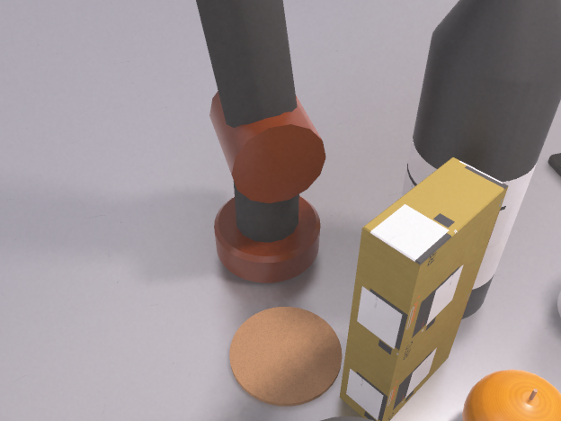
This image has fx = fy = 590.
Input: Estimate the camera's range to the box at (415,286). Use centimeters.
Output: 31.6 centimeters
Input: For point (431,314) and the coaster at (285,356), which is farther from the camera?
Output: The coaster at (285,356)
Input: How far from the camera would you say point (328,215) is? Use centimeters.
Output: 59.6 centimeters
Input: Tell me which of point (493,117) and point (336,88) sits nearer to the lens.
Output: Point (493,117)
